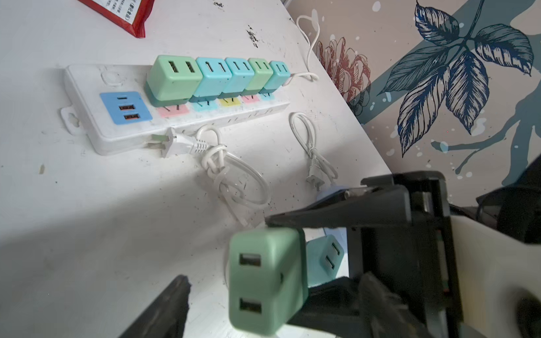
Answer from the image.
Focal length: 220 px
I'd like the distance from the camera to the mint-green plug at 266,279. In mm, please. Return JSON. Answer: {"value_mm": 104}
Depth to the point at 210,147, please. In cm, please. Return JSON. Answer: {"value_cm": 25.8}
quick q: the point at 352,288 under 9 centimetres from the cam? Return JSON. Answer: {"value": false}
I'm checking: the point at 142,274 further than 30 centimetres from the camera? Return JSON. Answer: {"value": false}
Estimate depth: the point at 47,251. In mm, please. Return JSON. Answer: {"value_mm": 162}
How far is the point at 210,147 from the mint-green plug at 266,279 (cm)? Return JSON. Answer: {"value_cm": 18.2}
